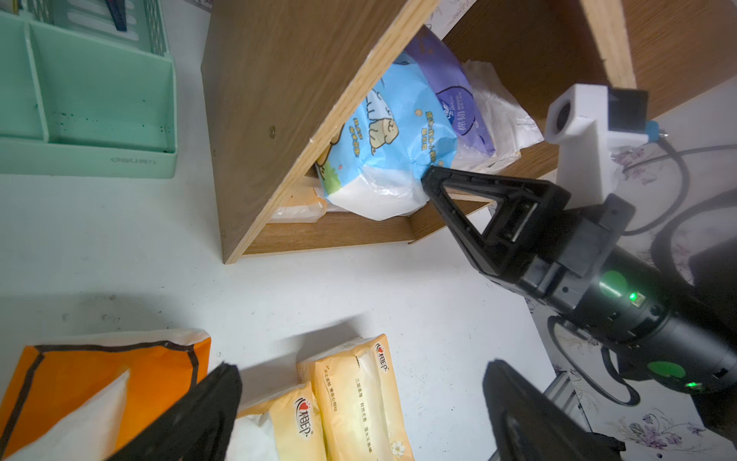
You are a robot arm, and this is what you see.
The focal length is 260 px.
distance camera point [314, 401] Around 24.0 cm
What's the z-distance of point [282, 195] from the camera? Around 17.9 cm
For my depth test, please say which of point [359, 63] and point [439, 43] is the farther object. Point [439, 43]
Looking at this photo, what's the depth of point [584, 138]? Around 17.7 cm
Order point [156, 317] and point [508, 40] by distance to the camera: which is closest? Point [156, 317]
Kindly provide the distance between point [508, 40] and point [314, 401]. Around 46.3 cm
